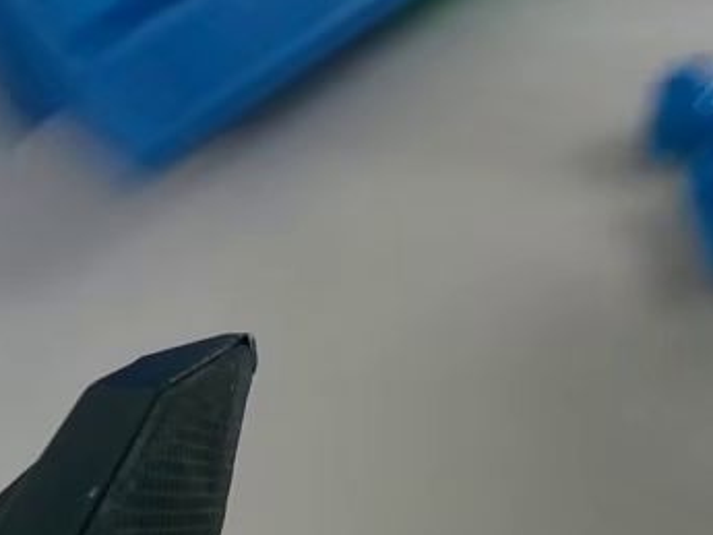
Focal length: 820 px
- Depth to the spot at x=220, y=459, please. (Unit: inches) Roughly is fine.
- 4 in.
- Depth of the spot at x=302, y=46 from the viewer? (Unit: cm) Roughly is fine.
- 22 cm.
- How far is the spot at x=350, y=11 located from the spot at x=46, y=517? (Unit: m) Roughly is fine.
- 0.19 m.
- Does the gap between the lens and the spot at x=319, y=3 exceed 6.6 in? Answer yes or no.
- Yes.
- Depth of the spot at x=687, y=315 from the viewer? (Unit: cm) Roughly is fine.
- 19 cm.
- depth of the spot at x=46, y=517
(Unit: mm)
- 64 mm.
